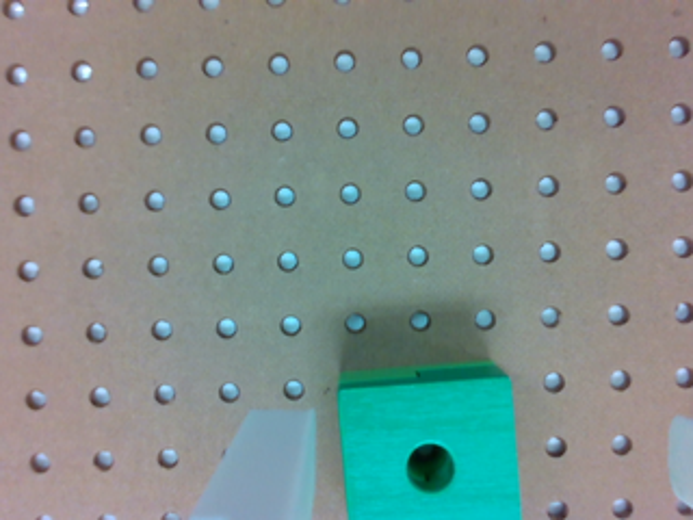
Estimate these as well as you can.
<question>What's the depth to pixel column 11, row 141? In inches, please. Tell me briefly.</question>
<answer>The camera is 10.2 inches from pixel column 11, row 141.</answer>
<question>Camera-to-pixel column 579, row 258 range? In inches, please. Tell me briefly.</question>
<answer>10.1 inches or so.</answer>
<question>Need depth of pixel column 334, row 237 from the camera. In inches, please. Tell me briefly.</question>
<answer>It's about 10.1 inches away.</answer>
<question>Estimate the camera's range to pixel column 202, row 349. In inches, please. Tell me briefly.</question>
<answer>Somewhere near 10.2 inches.</answer>
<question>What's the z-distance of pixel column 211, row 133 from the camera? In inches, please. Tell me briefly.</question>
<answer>Estimated at 10.2 inches.</answer>
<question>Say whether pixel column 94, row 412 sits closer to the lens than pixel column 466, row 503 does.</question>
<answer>No.</answer>
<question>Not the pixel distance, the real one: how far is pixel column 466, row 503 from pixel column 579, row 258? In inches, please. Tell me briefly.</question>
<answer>Close to 4.0 inches.</answer>
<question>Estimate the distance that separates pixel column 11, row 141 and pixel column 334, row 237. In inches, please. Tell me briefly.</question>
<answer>About 5.1 inches.</answer>
